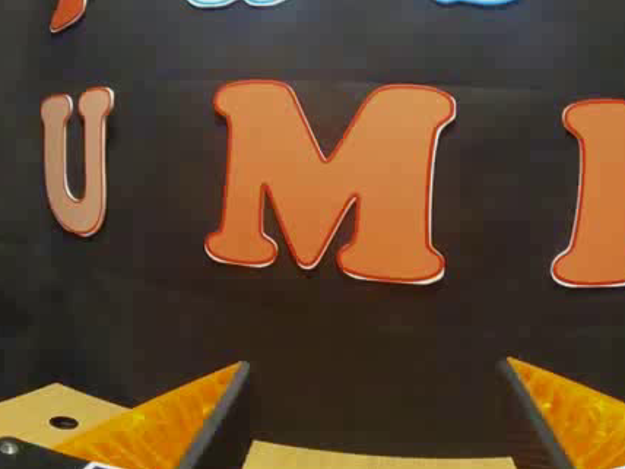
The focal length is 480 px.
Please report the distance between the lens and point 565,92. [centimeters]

55.7 centimeters.

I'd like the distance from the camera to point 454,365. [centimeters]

64.3 centimeters.

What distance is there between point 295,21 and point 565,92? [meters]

0.426 meters.

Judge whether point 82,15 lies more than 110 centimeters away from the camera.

No.

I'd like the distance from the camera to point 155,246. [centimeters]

74.3 centimeters.

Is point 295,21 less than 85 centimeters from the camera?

Yes.

